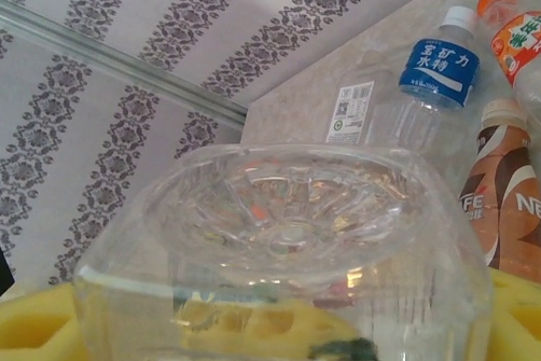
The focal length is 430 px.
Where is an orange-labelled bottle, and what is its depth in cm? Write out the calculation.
Pixel: (501, 203)
Endpoints: (461, 205), (539, 188)
Span in the image = √((539 − 461)² + (205 − 188)²) = 80 px
Real span ≈ 5.2 cm
Depth = focal length × real span ÷ span in the image = 430 × 5.2 ÷ 80 = 27.9 cm
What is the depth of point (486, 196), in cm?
28.5
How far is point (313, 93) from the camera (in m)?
0.67
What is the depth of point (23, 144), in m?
0.70
